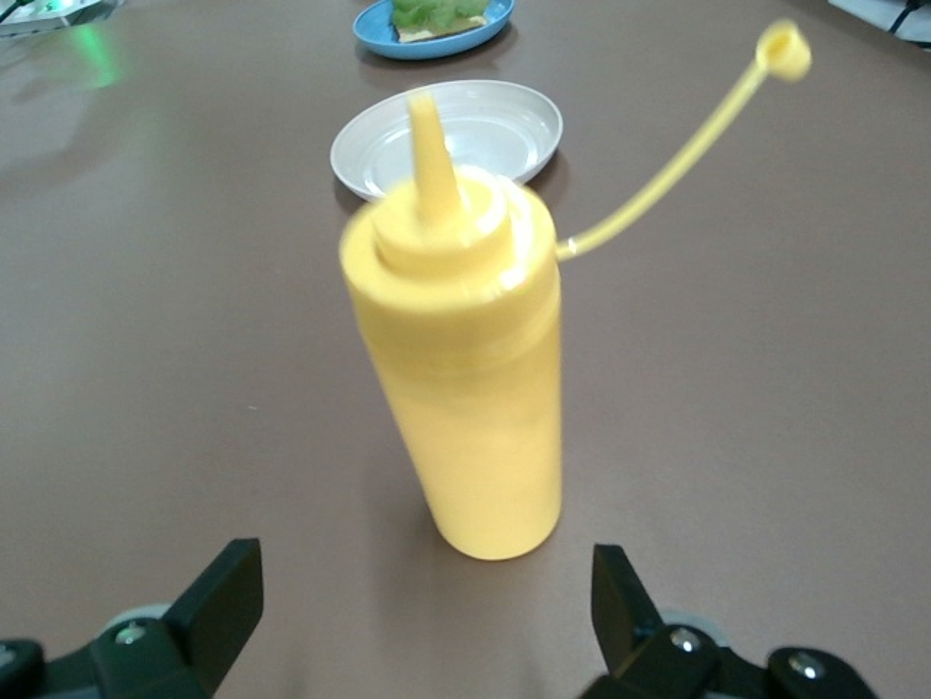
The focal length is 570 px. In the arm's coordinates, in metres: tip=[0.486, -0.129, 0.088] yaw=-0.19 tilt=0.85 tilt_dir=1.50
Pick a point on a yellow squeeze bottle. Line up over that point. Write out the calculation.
Yellow squeeze bottle: pixel (451, 270)
Going straight down, the gripper lands at: (474, 645)
Gap right in the image ≈ 0.017 m, after correcting for the viewing angle (in raw pixels, the point is left of the landing spot)
Gap up in the image ≈ 0.043 m
Image right, in the arm's axes = (cos(yaw), sin(yaw)) = (cos(-0.19), sin(-0.19)) = (0.982, -0.189)
Image up, in the arm's axes = (-sin(yaw), cos(yaw)) = (0.189, 0.982)
Move = gap right × image right + gap up × image up = 0.017 × (0.982, -0.189) + 0.043 × (0.189, 0.982) = (0.025, 0.039) m
Target = tip + move = (0.486, -0.129) + (0.025, 0.039) = (0.511, -0.090) m
Length of the move = √(0.025² + 0.039²) = 0.046 m
Lined up to begin with (within 0.02 m)? 0.046 ≥ 0.02, so no
